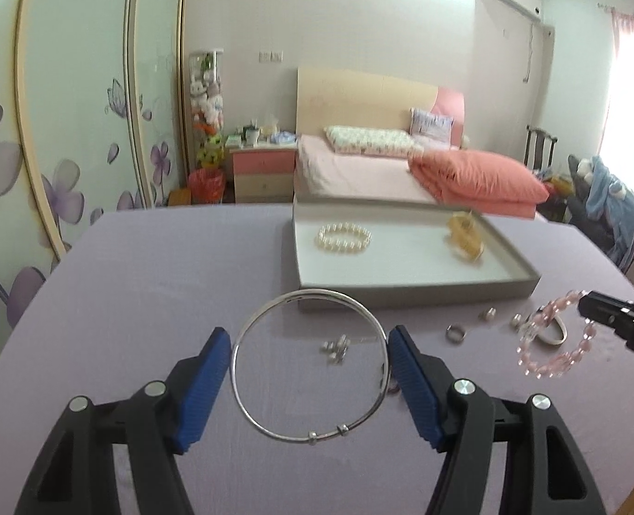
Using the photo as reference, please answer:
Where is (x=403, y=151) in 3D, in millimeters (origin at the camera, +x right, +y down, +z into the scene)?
(590, -722, 1802)

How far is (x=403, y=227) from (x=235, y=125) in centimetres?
198.0

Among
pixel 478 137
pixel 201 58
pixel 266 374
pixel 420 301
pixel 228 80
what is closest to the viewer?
pixel 266 374

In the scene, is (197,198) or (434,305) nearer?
(434,305)

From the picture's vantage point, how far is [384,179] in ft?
4.861

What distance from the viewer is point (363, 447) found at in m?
0.174

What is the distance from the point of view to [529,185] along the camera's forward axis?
1.184 m

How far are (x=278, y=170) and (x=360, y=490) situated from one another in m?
1.961

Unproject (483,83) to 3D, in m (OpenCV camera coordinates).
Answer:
(1.576, -1.645, 1.990)

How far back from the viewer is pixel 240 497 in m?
0.136

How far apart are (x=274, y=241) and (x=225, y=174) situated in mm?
1695

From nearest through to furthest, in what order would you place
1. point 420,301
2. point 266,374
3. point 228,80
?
point 266,374 < point 420,301 < point 228,80

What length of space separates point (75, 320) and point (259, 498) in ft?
0.895

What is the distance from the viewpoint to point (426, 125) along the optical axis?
201.4 cm

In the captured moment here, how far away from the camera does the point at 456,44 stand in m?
1.763

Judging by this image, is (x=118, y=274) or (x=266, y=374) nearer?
(x=266, y=374)

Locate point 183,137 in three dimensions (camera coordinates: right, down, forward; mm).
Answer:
(-1019, -930, 1884)

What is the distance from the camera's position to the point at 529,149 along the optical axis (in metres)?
1.988

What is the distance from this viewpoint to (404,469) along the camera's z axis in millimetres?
158

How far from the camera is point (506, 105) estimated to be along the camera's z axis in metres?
2.124

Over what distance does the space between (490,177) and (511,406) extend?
1.432 metres

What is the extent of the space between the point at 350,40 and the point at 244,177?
4.449 feet

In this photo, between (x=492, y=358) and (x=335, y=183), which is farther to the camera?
(x=335, y=183)
